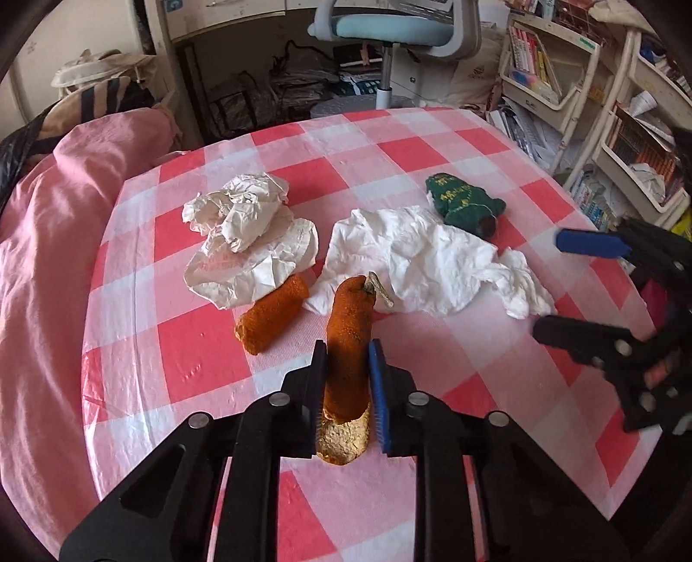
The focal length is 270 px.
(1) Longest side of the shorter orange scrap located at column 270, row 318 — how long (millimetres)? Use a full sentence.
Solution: The estimate for the length of the shorter orange scrap located at column 270, row 318 is 47 mm.
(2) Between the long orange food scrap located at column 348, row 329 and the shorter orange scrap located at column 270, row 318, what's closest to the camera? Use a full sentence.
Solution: Of the shorter orange scrap located at column 270, row 318 and the long orange food scrap located at column 348, row 329, the one nearer the lens is the long orange food scrap.
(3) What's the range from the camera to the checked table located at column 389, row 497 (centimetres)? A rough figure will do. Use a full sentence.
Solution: Looking through the camera, the checked table located at column 389, row 497 is about 10 cm away.
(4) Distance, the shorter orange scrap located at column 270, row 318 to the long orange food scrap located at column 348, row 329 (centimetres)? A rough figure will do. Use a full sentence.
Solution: The segment joining the shorter orange scrap located at column 270, row 318 and the long orange food scrap located at column 348, row 329 has a length of 4 cm.
